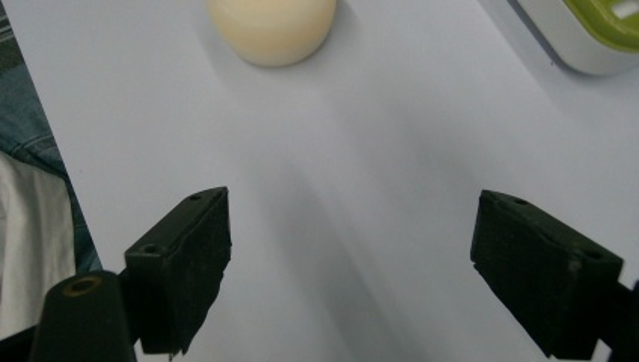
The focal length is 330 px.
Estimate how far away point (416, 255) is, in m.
0.157
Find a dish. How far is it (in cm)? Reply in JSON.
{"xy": [603, 30], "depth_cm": 15.1}
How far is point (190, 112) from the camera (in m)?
0.179
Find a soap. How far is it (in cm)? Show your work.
Location: (272, 27)
Edge pixels: (220, 33), (327, 33)
Size in the image = 327 - 220 = 107 px
Actual size ≈ 5.4 cm
Distance from the camera = focal length * actual size / size in the image = 330 * 5.4 / 107 = 16.7 cm
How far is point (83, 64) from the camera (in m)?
0.188
